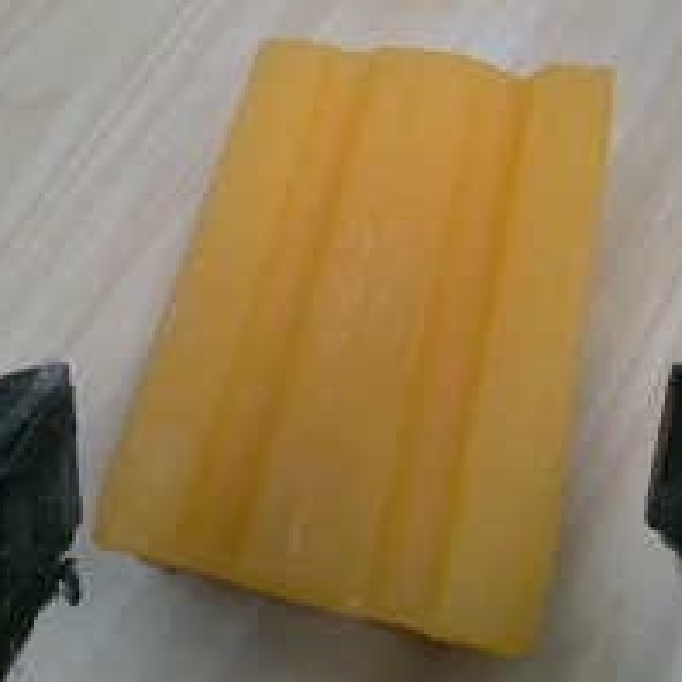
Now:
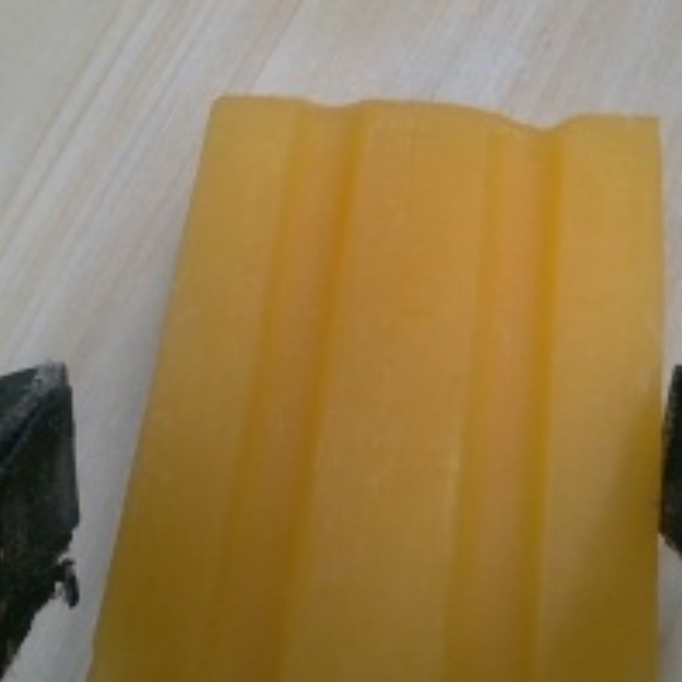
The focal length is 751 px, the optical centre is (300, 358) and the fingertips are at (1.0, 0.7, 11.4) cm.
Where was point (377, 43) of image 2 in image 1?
[404, 25]
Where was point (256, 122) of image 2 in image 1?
[292, 59]
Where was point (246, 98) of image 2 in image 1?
[288, 41]
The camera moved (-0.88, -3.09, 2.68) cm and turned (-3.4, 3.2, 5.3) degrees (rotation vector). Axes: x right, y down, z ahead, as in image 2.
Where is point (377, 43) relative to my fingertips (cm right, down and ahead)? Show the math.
In image 1: (404, 25)
Lens distortion: small
Without the rotation = (404, 25) rotated by (3.4, -3.2, -5.3) degrees = (330, -34)
Parallax in y = -34 − 43 = -77 px
Pixels from centre = -34 − 358 = -392 px
Depth = (focal length × move down − pixels from centre × move ahead) ÷ parallax = (751 × (-3.09) − (-392) × 2.68) ÷ (-77) = (-2320.59 − (-1050.56)) ÷ (-77) = -1270.03 ÷ (-77) = 16.5 cm
Right of the camera = (x − centre x) × depth ÷ focal length = (377 − 300) × 16.5 ÷ 751 = 1.7 cm
Down from the camera = (y − centre y) × depth ÷ focal length = (43 − 358) × 16.5 ÷ 751 = -6.9 cm
Offset = (right, down, depth) − fingertips = (1.7, -6.9, 16.5) − (1.0, 0.7, 11.4) = (0.7, -7.6, 5.1) cm
Between the fingers? no
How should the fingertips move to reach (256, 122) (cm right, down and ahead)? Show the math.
In image 1: (292, 59)
Lens distortion: small
Without the rotation = (292, 59) rotated by (3.4, -3.2, -5.3) degrees = (219, 9)
Parallax in y = 9 − 122 = -113 px
Pixels from centre = 9 − 358 = -349 px
Depth = (focal length × move down − pixels from centre × move ahead) ÷ parallax = (751 × (-3.09) − (-349) × 2.68) ÷ (-113) = (-2320.59 − (-935.32)) ÷ (-113) = -1385.27 ÷ (-113) = 12.3 cm
Right of the camera = (x − centre x) × depth ÷ focal length = (256 − 300) × 12.3 ÷ 751 = -0.7 cm
Down from the camera = (y − centre y) × depth ÷ focal length = (122 − 358) × 12.3 ÷ 751 = -3.9 cm
Offset = (right, down, depth) − fingertips = (-0.7, -3.9, 12.3) − (1.0, 0.7, 11.4) = (-1.7, -4.6, 0.9) cm
Between the fingers? no
